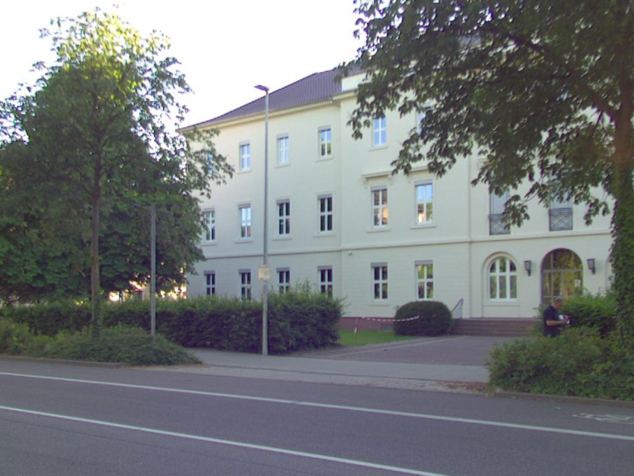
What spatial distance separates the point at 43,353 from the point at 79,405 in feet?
41.5

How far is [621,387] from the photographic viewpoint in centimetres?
1167

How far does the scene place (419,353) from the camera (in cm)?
2360

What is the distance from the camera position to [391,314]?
37.4m

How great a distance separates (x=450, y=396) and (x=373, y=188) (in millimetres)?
26881

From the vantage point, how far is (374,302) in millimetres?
38281

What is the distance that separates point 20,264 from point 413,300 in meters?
19.7

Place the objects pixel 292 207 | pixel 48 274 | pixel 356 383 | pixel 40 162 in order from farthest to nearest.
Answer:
pixel 292 207 > pixel 48 274 > pixel 40 162 > pixel 356 383

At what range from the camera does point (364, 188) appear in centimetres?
3899

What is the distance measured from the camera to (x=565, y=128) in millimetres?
14085

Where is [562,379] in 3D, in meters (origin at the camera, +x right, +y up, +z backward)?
(4.13, -2.35, -12.20)

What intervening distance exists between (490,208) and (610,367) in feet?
77.8

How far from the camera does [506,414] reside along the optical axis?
33.0ft

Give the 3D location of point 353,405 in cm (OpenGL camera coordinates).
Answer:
(55, -251, -1064)

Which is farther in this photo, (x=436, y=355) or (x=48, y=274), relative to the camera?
(x=48, y=274)

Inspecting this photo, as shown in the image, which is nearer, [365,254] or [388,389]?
[388,389]

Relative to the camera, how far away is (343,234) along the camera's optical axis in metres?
39.6

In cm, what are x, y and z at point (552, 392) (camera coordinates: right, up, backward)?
(391, -253, -1200)

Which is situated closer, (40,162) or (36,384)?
(36,384)

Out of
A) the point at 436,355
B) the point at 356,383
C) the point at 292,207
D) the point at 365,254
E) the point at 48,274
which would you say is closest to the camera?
the point at 356,383

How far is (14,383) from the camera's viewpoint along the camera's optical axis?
13.2 meters

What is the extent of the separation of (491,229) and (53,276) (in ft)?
69.6

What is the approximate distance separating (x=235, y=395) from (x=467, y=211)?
84.0ft
